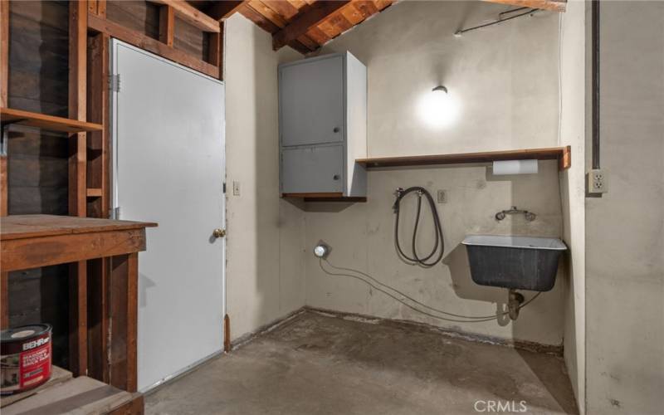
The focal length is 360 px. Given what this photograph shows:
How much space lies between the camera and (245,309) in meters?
2.96

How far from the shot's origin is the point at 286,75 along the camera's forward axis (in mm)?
3287

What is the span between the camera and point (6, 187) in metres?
1.58

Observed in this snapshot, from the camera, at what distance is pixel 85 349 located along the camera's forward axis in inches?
69.1

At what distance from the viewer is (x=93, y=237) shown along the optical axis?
4.40ft

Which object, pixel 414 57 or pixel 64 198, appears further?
pixel 414 57

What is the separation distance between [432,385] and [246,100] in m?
2.50

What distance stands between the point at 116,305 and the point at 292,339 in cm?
166

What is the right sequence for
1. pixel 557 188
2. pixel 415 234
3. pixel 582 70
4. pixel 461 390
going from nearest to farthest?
pixel 582 70
pixel 461 390
pixel 557 188
pixel 415 234

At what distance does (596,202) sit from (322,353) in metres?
2.02

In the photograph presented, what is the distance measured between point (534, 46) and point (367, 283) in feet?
7.98

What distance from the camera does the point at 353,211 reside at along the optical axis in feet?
11.6

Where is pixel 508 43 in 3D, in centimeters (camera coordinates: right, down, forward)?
(141, -131, 290)

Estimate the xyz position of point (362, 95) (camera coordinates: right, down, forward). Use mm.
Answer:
(280, -1031, 3354)

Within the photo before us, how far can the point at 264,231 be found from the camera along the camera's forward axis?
3.19m

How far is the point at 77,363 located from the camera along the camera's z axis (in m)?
1.75

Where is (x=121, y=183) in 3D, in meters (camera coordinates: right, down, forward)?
(-1.16, -0.13, 2.00)

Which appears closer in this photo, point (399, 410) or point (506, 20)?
point (399, 410)

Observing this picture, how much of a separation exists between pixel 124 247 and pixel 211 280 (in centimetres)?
118

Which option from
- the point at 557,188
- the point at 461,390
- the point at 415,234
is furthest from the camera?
the point at 415,234

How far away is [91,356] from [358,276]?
2263 mm

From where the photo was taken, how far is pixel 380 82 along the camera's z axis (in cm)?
340

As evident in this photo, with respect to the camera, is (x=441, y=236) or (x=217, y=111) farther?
(x=441, y=236)
